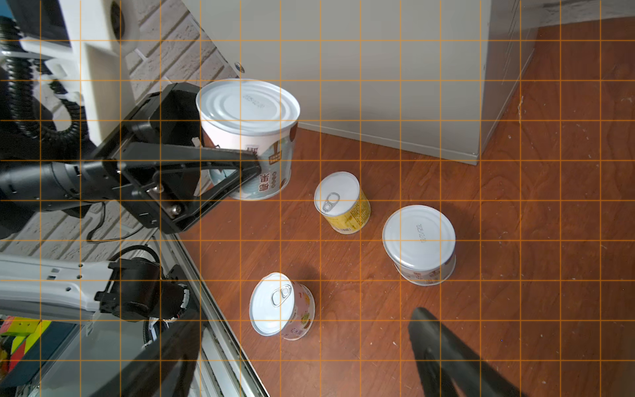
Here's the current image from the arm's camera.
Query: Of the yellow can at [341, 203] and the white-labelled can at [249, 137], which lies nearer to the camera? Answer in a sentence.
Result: Comparing the yellow can at [341, 203] and the white-labelled can at [249, 137], the smaller distance from the camera belongs to the white-labelled can.
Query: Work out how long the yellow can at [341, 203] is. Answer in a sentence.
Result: Measured along its longest side, the yellow can at [341, 203] is about 0.097 m.
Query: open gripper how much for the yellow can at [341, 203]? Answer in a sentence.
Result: Measured across, the yellow can at [341, 203] comes to 0.067 m.
